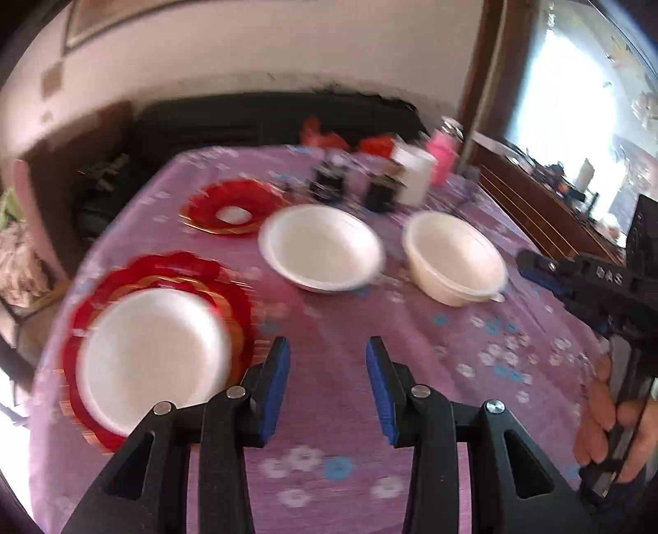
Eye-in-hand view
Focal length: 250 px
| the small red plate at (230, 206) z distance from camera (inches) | 15.1 |
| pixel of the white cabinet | No white cabinet in view |
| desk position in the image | (411, 341) |
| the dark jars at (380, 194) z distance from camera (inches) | 16.1 |
